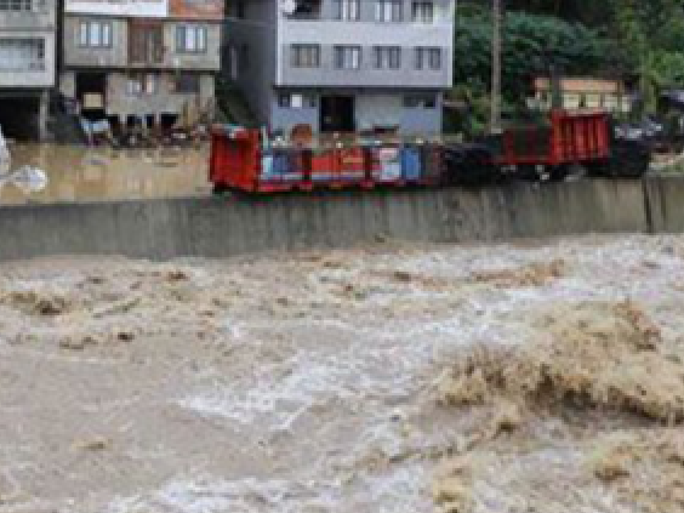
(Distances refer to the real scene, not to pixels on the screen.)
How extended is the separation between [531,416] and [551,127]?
18021 mm

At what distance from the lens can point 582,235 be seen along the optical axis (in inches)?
1491

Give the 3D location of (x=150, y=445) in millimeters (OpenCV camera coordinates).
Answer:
(-2538, 2522, 18534)

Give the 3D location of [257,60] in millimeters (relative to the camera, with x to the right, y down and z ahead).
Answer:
(-3412, -7955, 56784)

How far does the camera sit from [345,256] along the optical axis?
33188mm

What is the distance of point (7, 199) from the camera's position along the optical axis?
34.2m

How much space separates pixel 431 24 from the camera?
185 ft

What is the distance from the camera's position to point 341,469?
59.0ft

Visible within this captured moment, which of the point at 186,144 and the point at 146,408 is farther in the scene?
the point at 186,144

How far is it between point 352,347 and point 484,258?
35.2 ft

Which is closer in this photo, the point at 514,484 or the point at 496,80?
the point at 514,484

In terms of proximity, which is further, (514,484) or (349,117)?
(349,117)

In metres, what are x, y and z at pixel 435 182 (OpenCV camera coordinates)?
(2.35, -1.87, 35.88)

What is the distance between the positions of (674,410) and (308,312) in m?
8.33

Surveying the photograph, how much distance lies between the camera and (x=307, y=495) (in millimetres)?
17074

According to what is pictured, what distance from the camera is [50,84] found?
48894 mm

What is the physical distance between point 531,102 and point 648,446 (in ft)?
129

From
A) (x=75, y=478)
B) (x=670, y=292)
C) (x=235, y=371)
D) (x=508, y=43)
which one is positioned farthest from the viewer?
(x=508, y=43)

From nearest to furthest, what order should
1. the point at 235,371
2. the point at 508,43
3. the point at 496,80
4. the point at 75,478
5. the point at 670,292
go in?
the point at 75,478 < the point at 235,371 < the point at 670,292 < the point at 496,80 < the point at 508,43

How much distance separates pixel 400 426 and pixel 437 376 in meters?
2.44

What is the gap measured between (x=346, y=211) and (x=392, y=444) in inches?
628

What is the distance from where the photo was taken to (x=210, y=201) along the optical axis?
32331mm

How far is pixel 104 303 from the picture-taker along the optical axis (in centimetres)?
2624
